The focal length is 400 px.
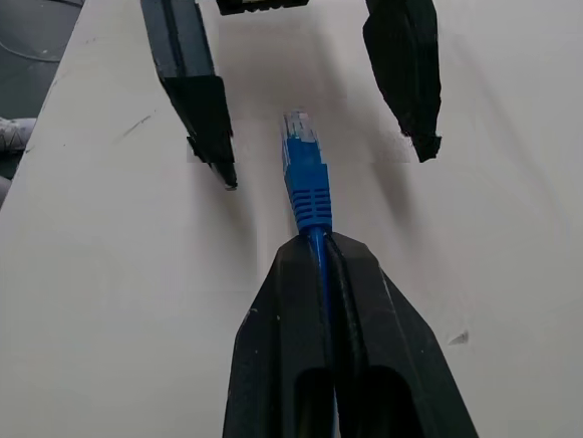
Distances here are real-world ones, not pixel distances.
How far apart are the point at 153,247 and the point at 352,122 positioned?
0.107m

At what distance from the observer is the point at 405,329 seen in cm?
6.6

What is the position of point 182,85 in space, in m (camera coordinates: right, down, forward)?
(-0.030, -0.037, 0.108)

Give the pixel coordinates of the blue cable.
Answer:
[305,176]

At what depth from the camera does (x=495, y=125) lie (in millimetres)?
197

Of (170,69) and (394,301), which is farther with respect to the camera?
(170,69)

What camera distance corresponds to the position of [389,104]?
0.147 m

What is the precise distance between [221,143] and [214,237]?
45 mm

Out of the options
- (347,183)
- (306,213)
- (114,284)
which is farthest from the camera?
(347,183)

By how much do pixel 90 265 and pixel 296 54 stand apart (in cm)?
14.5

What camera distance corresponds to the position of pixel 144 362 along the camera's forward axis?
122 millimetres

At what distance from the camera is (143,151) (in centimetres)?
16.5

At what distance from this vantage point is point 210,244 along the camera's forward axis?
0.146 metres

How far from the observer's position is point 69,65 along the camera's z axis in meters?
0.188

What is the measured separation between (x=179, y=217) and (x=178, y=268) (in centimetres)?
2.1

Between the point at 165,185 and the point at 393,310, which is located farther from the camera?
the point at 165,185

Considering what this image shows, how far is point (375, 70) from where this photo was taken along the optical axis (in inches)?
6.07

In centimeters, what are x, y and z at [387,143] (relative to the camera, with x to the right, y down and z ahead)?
(4.4, -3.5, 18.2)
